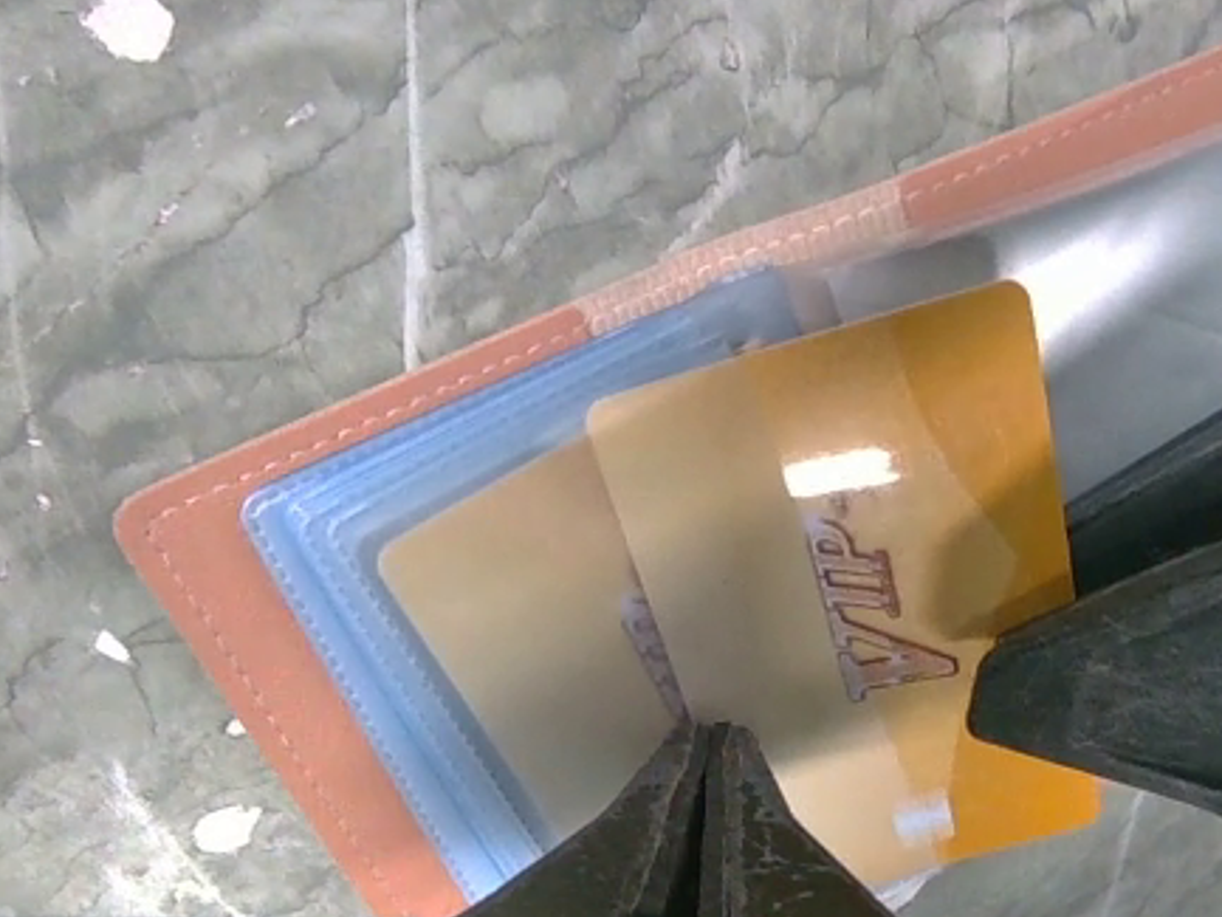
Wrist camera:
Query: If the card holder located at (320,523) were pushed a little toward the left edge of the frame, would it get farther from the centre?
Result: yes
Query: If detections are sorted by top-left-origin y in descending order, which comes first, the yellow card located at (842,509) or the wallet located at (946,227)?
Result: the yellow card
